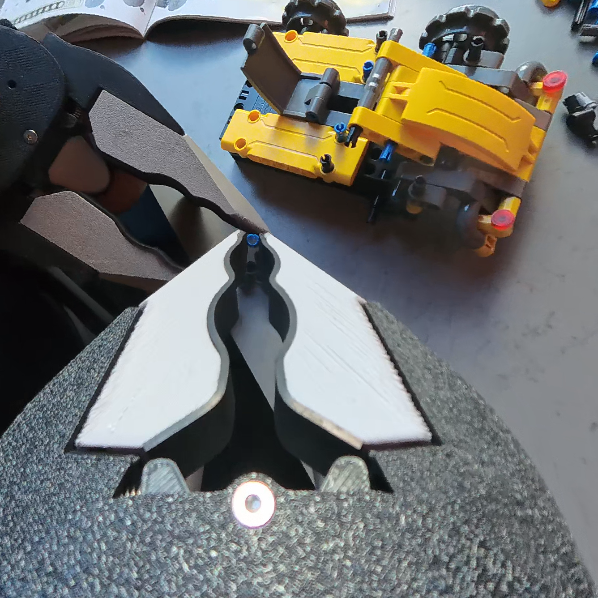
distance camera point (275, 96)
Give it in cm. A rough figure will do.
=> 17 cm
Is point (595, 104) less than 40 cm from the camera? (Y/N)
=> Y
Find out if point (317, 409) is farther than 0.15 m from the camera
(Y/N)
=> N
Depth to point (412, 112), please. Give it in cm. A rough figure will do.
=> 14 cm
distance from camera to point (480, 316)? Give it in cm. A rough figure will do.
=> 17 cm
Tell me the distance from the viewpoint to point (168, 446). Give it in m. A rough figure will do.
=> 0.06 m
